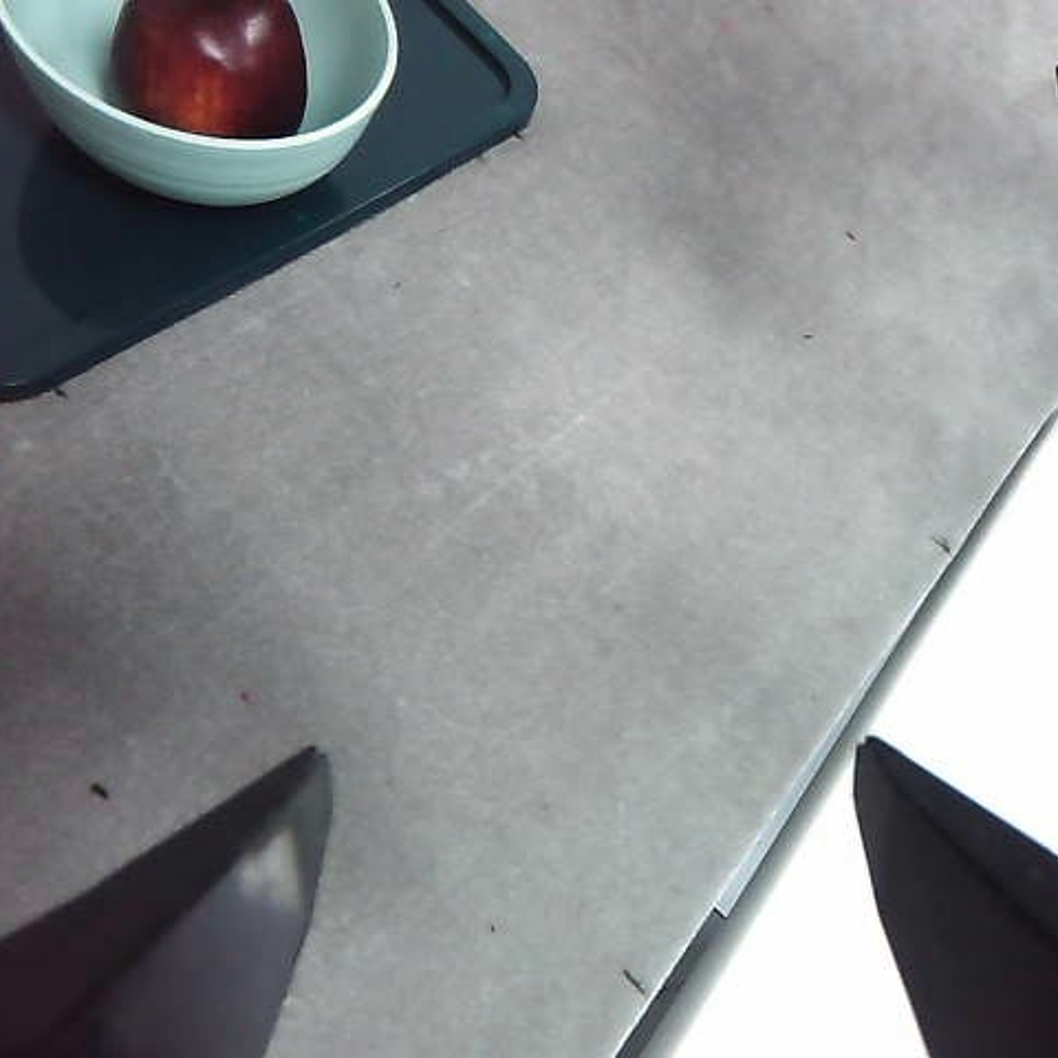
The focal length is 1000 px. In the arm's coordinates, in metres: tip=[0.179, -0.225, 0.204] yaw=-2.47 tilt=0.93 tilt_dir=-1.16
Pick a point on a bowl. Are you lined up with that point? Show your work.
Bowl: pixel (58, 38)
Going straight down, the gripper lands at: (383, 965)
Offset right in the image ~ -0.141 m
Offset up in the image ~ 0.268 m
Image right, in the arm's axes = (cos(yaw), sin(yaw)) = (cos(-2.47), sin(-2.47)) = (-0.783, -0.622)
Image up, in the arm's axes = (-sin(yaw), cos(yaw)) = (0.622, -0.783)
Move = offset right * image right + offset up * image up = -0.141 * (-0.783, -0.622) + 0.268 * (0.622, -0.783) = (0.277, -0.122) m
New position = tip + move = (0.179, -0.225) + (0.277, -0.122) = (0.456, -0.347) m
Length of the move = sqrt(0.277**2 + (-0.122)**2) = 0.303 m
Lined up (within 0.02 m)? 0.303 >= 0.02, so no
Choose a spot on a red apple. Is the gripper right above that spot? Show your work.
Red apple: pixel (214, 67)
Going straight down, the gripper lands at: (383, 965)
Offset right in the image ~ -0.089 m
Offset up in the image ~ 0.245 m
Image right, in the arm's axes = (cos(yaw), sin(yaw)) = (cos(-2.47), sin(-2.47)) = (-0.783, -0.622)
Image up, in the arm's axes = (-sin(yaw), cos(yaw)) = (0.622, -0.783)
Move = offset right * image right + offset up * image up = -0.089 * (-0.783, -0.622) + 0.245 * (0.622, -0.783) = (0.222, -0.136) m
New position = tip + move = (0.179, -0.225) + (0.222, -0.136) = (0.401, -0.361) m
Length of the move = sqrt(0.222**2 + (-0.136)**2) = 0.260 m
Lined up (within 0.02 m)? 0.260 >= 0.02, so no
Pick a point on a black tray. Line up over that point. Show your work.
Black tray: pixel (47, 263)
Going straight down, the gripper lands at: (383, 965)
Offset right in the image ~ -0.129 m
Offset up in the image ~ 0.197 m
Image right, in the arm's axes = (cos(yaw), sin(yaw)) = (cos(-2.47), sin(-2.47)) = (-0.783, -0.622)
Image up, in the arm's axes = (-sin(yaw), cos(yaw)) = (0.622, -0.783)
Move = offset right * image right + offset up * image up = -0.129 * (-0.783, -0.622) + 0.197 * (0.622, -0.783) = (0.224, -0.074) m
New position = tip + move = (0.179, -0.225) + (0.224, -0.074) = (0.403, -0.299) m
Length of the move = sqrt(0.224**2 + (-0.074)**2) = 0.236 m
Lined up before the move (within 0.02 m)? 0.236 >= 0.02, so no
